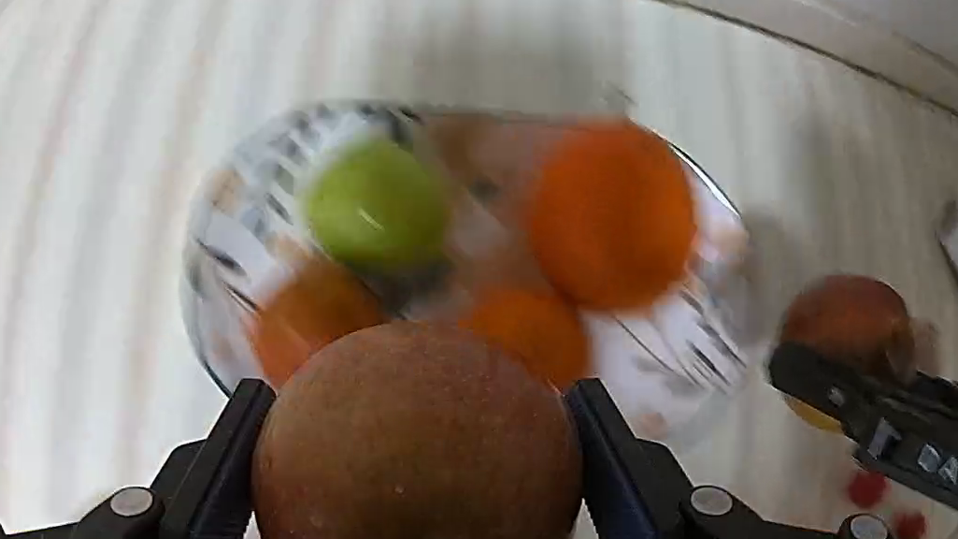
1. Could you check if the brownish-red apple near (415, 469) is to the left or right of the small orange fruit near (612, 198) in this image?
Left
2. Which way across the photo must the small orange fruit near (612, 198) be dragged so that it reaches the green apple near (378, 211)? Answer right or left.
Left
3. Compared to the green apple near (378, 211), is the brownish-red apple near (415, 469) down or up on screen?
Down
